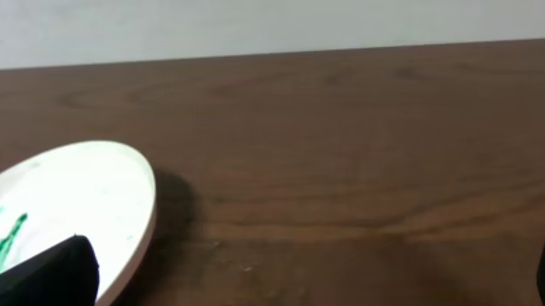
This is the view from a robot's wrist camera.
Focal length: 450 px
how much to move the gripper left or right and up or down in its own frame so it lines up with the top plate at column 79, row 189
7.0in left, 5.0in down.
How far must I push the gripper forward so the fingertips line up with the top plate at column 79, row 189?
8.4in forward.
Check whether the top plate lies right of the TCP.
No.
